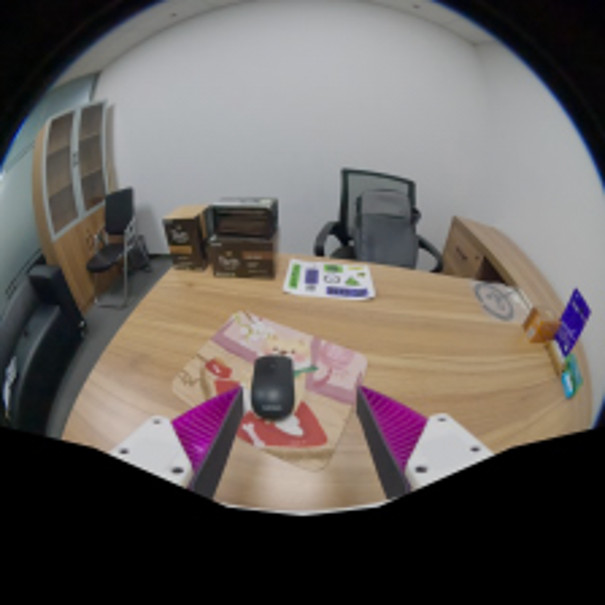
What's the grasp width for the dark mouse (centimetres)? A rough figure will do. 5 centimetres.
